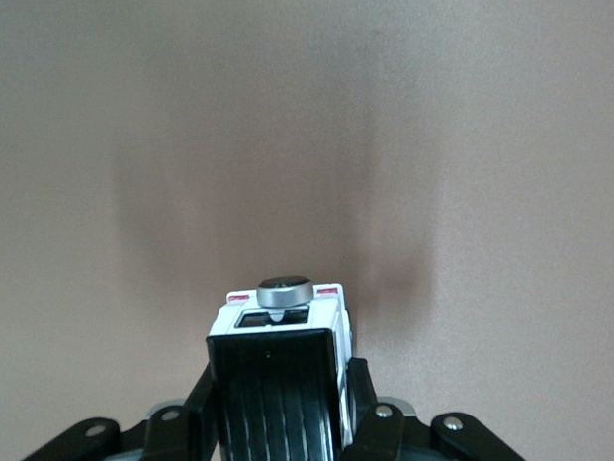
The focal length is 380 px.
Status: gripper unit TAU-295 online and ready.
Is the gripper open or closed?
Partly open, around an object
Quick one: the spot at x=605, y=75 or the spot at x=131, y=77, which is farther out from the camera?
The spot at x=131, y=77.
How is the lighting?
The lighting is soft and rather dim, with blurry shadows on the beige surface.
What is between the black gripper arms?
A white and black object with a round silver and black part is between the arms.
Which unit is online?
TAU-295
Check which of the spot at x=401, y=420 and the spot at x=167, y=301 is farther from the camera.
The spot at x=167, y=301.
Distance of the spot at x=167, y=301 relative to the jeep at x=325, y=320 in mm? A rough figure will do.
91 mm.
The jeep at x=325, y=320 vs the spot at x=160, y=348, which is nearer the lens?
The jeep at x=325, y=320.
